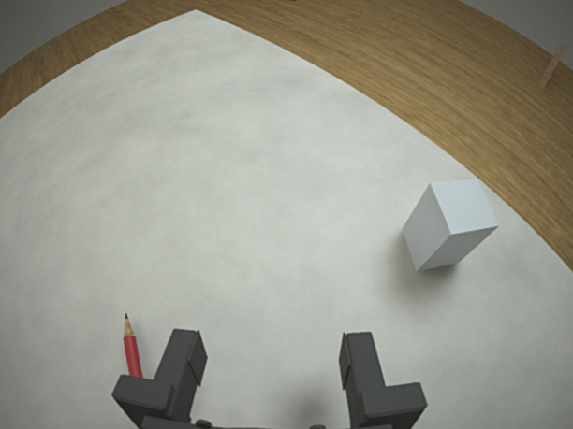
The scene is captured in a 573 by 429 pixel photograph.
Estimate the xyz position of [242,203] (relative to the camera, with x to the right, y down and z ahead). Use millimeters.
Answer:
(-32, -8, 212)

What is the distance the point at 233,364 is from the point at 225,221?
9.7 centimetres

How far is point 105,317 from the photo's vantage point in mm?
166

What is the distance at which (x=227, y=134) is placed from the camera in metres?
0.250

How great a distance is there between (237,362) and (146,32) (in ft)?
1.651

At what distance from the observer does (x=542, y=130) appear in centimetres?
143.2

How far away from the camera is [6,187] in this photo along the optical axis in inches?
9.05

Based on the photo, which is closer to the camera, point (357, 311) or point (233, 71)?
point (357, 311)

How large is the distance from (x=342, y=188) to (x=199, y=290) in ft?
0.404

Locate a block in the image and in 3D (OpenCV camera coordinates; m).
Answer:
(448, 223), at (0.085, 0.005, 0.140)

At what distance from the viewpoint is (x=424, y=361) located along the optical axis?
151 mm

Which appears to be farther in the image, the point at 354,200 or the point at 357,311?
the point at 354,200

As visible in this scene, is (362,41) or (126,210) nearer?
(126,210)

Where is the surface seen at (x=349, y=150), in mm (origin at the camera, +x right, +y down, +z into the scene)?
(52, -53, 238)

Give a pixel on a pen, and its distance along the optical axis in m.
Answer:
(132, 353), 0.148 m

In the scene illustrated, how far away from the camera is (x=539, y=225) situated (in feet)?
3.477

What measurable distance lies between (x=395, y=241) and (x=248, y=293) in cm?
10.3

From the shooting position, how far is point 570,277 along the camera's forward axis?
0.169 m

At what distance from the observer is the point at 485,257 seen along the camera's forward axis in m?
0.184
